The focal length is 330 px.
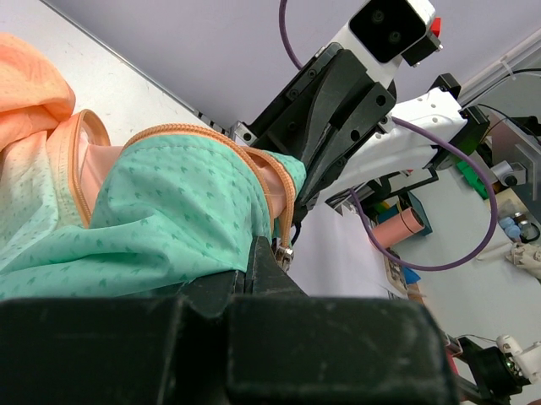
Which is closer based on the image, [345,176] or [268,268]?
[268,268]

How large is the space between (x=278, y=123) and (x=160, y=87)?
0.469 m

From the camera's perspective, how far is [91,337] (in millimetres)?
32

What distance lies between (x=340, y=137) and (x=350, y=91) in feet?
0.114

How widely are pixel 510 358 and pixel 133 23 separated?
3.668ft

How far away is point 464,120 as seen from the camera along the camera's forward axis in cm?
41.6

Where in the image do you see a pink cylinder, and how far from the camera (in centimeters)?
(397, 228), 86.3 centimeters

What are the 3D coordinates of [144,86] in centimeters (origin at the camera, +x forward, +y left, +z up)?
(57.5, 20.9, 20.8)

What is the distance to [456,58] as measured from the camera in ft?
2.114

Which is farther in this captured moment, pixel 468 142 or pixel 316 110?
pixel 468 142

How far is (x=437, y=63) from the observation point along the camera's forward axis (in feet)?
2.135

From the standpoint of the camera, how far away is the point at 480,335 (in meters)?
1.922

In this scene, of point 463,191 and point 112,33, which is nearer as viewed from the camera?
point 112,33

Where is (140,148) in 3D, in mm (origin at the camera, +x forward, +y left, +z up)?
(117, 44, 20)

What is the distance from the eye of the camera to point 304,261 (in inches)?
24.58

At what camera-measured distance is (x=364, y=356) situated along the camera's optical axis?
0.031 metres

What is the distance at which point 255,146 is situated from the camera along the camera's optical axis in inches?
9.23

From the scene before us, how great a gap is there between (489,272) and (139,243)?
2.490 metres
